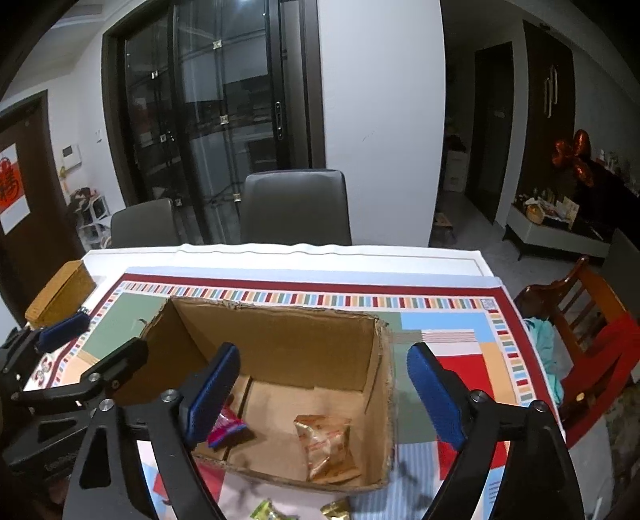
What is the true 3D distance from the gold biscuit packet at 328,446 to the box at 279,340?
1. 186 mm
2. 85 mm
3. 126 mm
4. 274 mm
3.
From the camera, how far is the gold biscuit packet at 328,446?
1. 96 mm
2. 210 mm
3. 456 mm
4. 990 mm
2.
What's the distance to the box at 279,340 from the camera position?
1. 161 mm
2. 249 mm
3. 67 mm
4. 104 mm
2.
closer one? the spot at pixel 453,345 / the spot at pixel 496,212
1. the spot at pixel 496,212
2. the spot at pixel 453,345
2.
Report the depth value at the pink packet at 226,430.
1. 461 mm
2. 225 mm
2.
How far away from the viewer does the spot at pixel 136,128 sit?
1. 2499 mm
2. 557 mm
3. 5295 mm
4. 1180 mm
4.
